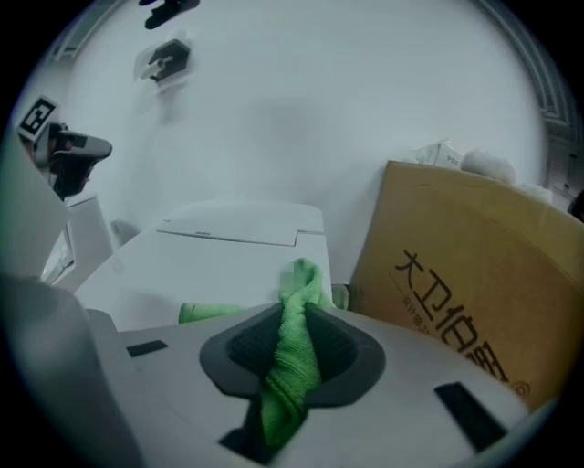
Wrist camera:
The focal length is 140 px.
(1) How far from the camera would you say the point at <326, 110> is?
Solution: about 329mm
(2) The point at <257, 317> nearer to the lens than the point at <404, 157>?
Solution: yep
(3) From the camera, how far is the point at <258, 111>?
Solution: about 338mm
